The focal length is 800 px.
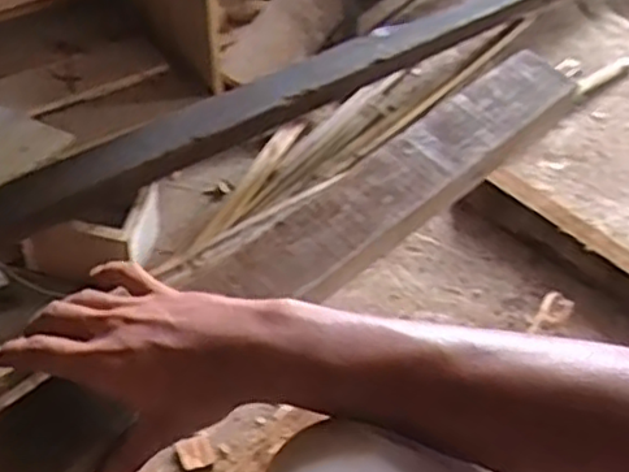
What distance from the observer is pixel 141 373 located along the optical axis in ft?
1.375

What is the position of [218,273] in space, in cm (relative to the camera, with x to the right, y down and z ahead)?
(-6.3, 2.5, 52.7)

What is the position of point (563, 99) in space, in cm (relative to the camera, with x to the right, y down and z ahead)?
(19.3, -10.4, 67.6)

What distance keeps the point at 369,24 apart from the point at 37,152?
2.224 ft

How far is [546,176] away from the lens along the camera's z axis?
129.5 centimetres

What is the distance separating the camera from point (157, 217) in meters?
1.152

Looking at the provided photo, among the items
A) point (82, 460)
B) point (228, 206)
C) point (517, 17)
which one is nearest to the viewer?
point (82, 460)

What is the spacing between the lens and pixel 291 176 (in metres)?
1.256

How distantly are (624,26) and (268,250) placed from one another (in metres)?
1.227

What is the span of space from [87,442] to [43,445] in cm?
2.5

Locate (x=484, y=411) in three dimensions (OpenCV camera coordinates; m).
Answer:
(0.079, 0.082, 0.379)

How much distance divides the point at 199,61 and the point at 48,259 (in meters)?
0.458

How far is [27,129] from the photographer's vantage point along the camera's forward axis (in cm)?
118.2

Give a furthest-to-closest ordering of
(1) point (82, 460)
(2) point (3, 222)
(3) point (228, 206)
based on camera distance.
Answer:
1. (3) point (228, 206)
2. (2) point (3, 222)
3. (1) point (82, 460)

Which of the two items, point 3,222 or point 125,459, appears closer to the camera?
point 125,459

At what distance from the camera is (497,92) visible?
2.259 ft

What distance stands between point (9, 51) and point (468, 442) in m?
1.168

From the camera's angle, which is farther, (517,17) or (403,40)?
(517,17)

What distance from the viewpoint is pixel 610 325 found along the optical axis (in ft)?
3.508

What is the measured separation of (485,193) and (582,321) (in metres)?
0.231

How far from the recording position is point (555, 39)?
164.7 centimetres

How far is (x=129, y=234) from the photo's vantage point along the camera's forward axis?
103.6 centimetres
